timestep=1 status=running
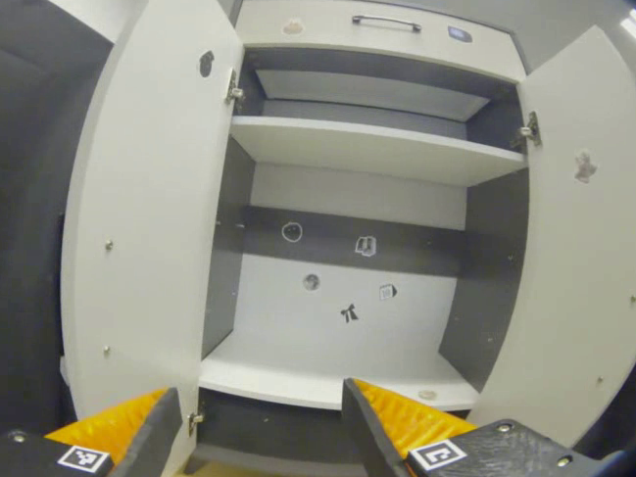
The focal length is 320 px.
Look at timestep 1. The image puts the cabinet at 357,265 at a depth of 689 millimeters.
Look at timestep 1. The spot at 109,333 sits 206 millimeters from the camera.
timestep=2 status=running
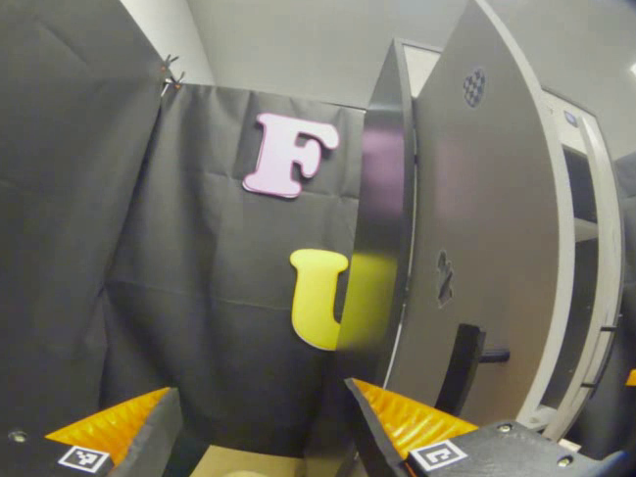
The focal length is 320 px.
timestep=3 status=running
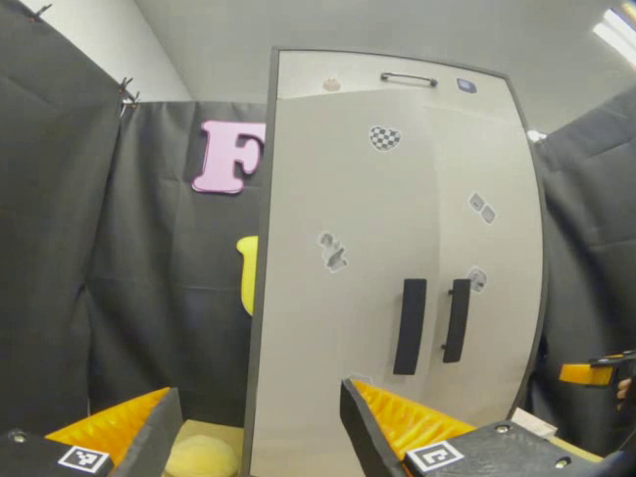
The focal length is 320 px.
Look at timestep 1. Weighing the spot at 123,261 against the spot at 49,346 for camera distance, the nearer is the spot at 123,261.
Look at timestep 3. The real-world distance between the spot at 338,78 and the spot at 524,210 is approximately 437 millimeters.
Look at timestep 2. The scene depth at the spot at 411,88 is 439 millimeters.
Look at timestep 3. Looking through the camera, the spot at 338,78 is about 537 millimeters away.
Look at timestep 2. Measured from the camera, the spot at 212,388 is 732 millimeters away.
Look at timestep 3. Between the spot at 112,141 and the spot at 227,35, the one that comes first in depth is the spot at 112,141.
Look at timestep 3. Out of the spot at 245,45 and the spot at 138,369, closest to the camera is the spot at 138,369.
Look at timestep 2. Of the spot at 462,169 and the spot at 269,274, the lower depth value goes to the spot at 462,169.
